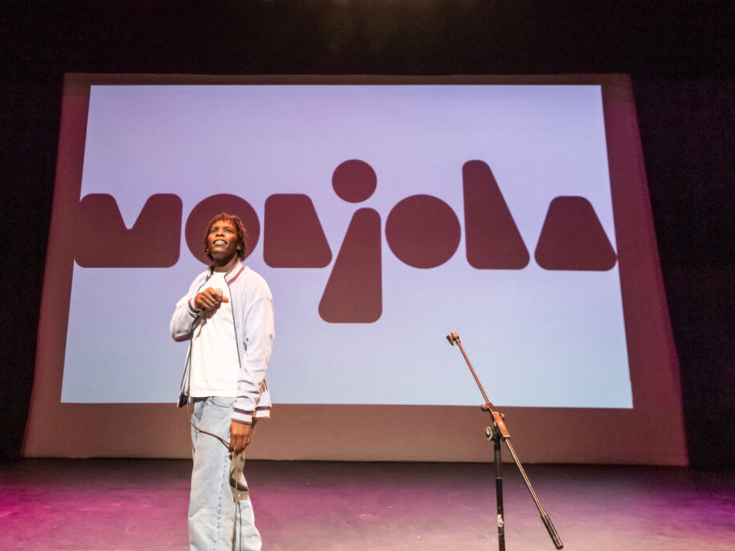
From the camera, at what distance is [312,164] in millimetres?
4045

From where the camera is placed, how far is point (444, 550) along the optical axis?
2132 mm

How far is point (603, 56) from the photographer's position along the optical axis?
13.8 feet

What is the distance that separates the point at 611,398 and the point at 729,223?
5.15 ft

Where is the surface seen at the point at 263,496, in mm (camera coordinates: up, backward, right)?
(-1184, -2877, -559)

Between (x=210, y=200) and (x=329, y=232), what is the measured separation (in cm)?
92

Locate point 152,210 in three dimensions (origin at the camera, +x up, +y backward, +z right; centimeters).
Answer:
(48, -398, -161)

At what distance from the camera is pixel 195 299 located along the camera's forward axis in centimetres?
159

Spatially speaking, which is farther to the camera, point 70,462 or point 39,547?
point 70,462

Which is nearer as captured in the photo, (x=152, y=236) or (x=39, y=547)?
(x=39, y=547)

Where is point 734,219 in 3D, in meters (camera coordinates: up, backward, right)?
(0.41, -4.02, 2.69)

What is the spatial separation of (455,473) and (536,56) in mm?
3143

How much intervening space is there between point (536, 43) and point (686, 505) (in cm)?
327

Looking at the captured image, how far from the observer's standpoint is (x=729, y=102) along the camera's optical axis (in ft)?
13.6

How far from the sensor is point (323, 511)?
8.64ft

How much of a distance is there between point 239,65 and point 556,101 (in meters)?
2.47

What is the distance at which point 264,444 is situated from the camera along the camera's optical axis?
12.6 feet

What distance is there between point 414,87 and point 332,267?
154 cm

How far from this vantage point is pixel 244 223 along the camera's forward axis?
3975 millimetres

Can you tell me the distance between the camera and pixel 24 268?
12.9 feet

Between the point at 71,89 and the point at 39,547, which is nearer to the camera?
the point at 39,547
